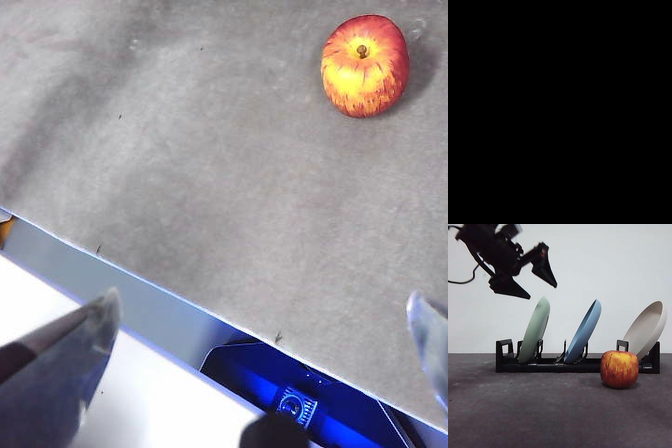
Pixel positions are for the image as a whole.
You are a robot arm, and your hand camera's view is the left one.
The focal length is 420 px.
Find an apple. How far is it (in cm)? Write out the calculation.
Location: (365, 63)
Opposite edges: (321, 73), (409, 58)
Size in the image = sqrt((409 - 321)**2 + (73 - 58)**2) = 89 px
Physical size ~ 6.6 cm
Depth = focal length * physical size / size in the image = 420 * 6.6 / 89 = 31.1 cm
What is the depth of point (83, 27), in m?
0.57
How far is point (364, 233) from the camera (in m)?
0.34
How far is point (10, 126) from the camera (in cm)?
55.8
